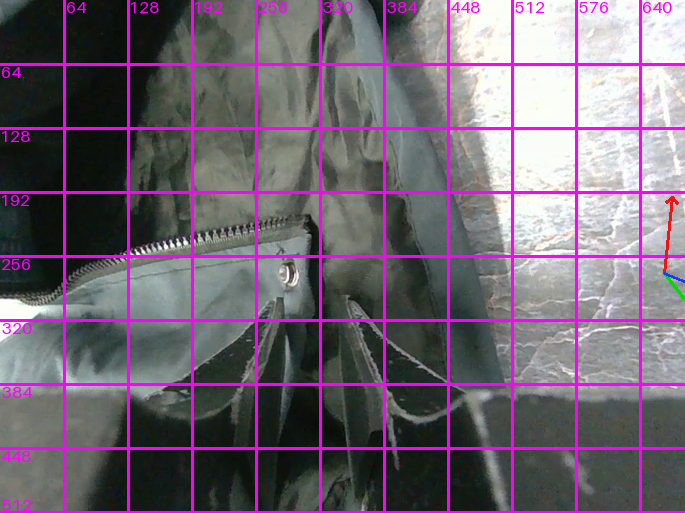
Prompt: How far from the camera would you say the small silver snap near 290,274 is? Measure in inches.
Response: approx. 6.2 inches

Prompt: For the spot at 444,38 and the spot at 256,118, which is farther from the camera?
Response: the spot at 256,118

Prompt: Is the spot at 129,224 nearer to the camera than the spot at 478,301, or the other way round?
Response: the spot at 478,301

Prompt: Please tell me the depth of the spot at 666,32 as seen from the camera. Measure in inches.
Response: approx. 4.3 inches

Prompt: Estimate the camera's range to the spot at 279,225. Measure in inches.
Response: approx. 6.4 inches

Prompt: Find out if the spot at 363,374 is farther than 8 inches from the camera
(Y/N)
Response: N

